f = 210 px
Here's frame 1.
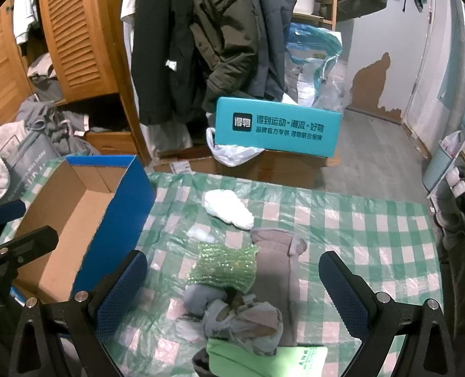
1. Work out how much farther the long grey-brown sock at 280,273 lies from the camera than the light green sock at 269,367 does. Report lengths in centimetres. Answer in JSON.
{"result_cm": 8.1}
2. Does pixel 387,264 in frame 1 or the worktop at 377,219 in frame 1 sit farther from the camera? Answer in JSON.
{"result": "worktop at 377,219 in frame 1"}
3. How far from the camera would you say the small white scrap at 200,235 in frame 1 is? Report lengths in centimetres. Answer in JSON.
{"result_cm": 33.6}
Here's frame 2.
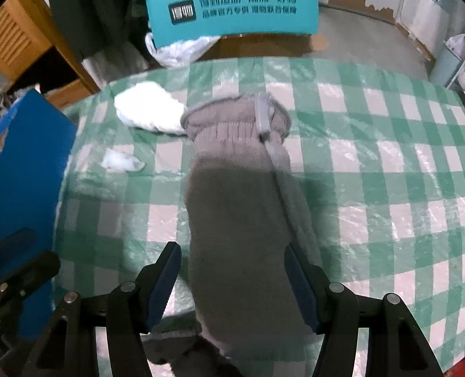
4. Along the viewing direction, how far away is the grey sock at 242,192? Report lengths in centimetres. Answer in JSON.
{"result_cm": 14.2}
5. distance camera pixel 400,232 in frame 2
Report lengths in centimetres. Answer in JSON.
{"result_cm": 15.2}
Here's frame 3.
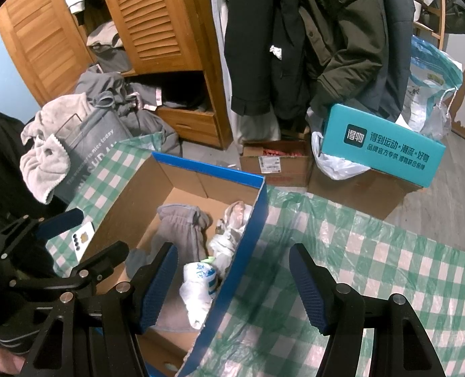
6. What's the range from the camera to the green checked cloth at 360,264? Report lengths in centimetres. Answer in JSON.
{"result_cm": 29.4}
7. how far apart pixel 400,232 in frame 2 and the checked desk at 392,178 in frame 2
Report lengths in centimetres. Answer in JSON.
{"result_cm": 5.6}
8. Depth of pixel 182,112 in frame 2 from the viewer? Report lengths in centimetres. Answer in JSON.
{"result_cm": 18.1}
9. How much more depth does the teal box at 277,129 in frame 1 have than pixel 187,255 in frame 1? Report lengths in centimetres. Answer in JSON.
{"result_cm": 21.3}
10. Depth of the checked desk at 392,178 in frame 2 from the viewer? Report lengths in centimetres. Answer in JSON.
{"result_cm": 16.9}
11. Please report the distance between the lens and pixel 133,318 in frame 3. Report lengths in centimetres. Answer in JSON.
{"result_cm": 5.9}
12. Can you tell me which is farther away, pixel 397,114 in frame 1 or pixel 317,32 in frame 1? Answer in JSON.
{"result": "pixel 397,114 in frame 1"}
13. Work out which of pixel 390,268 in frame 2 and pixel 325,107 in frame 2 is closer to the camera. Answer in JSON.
{"result": "pixel 390,268 in frame 2"}
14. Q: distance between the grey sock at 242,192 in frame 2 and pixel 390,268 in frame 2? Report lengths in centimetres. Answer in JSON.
{"result_cm": 16.0}
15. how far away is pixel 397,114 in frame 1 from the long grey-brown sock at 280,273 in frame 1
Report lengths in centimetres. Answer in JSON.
{"result_cm": 187.0}
